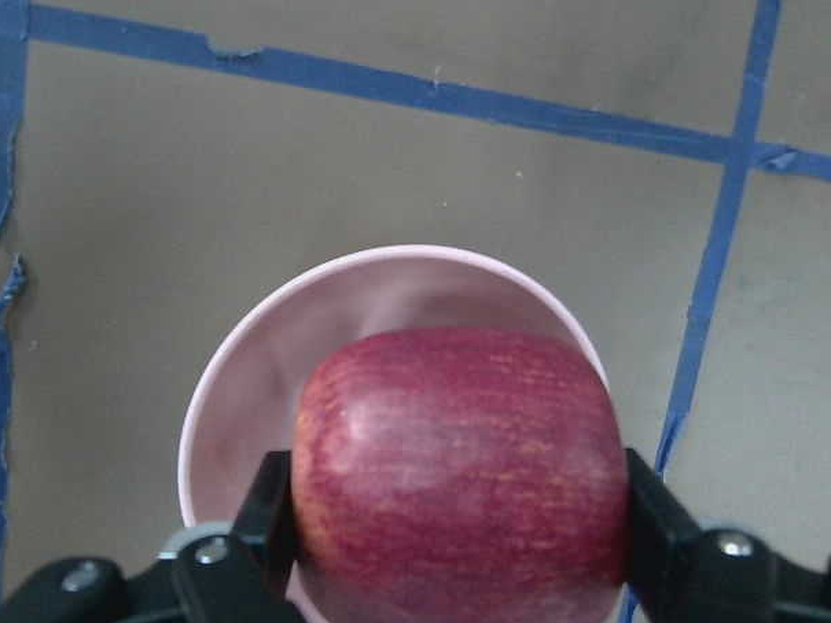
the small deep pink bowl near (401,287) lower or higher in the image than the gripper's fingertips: Higher.
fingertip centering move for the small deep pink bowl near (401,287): Left: 1.3 cm; up: 4.3 cm.
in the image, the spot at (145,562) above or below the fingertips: Below.
